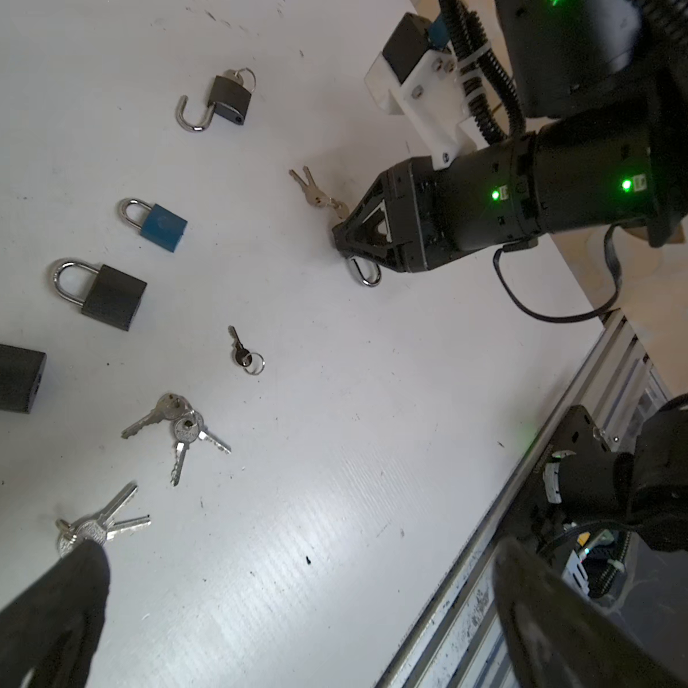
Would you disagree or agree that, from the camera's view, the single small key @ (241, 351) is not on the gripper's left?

Disagree

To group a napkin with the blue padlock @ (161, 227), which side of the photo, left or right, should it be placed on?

Left

